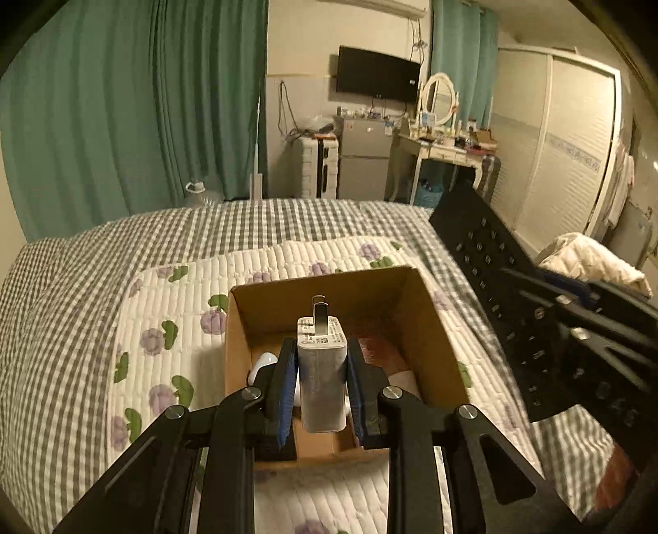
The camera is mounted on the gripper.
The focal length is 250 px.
> How far from the camera would you say the open cardboard box at column 436, row 329 is? (in m) Leave out the unit.
0.25
> which of pixel column 156, row 194 and pixel column 508, row 292 does the camera see from farther away
pixel column 156, row 194
> Camera-to-white plug charger range? (in m) Leave out the unit.
0.10
> Estimate the camera's range to pixel column 478, row 186. (in m) Leave out the unit.
1.92
